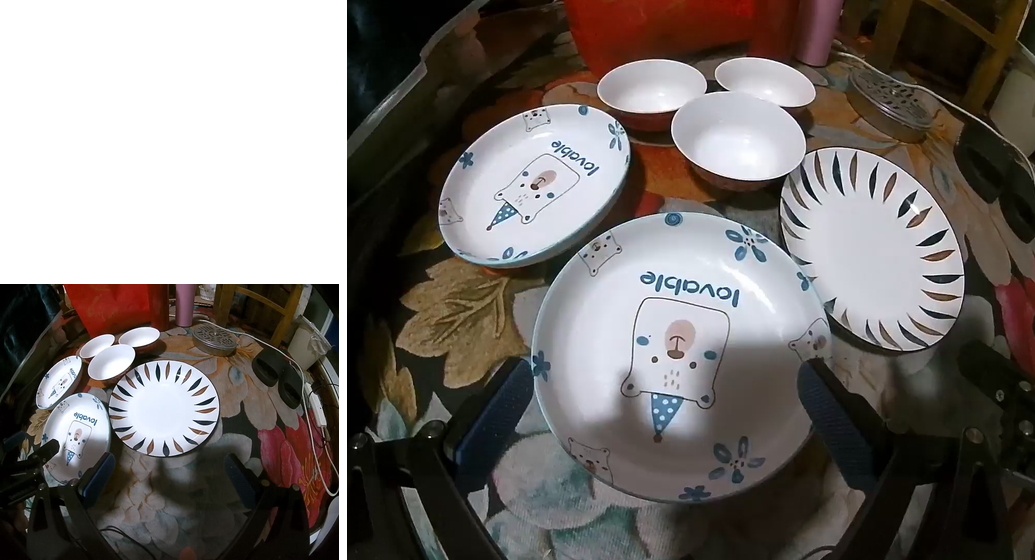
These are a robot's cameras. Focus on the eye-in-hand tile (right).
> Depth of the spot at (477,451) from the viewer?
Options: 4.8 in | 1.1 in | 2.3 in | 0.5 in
2.3 in
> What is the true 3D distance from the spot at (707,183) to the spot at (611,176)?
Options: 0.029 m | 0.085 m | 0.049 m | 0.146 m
0.085 m
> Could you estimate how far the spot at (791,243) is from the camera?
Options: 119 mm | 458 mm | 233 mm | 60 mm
233 mm
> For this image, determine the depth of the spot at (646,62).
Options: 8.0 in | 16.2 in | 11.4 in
11.4 in
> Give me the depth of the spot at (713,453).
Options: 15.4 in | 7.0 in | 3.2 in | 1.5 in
7.0 in
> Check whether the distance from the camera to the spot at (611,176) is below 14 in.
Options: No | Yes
Yes
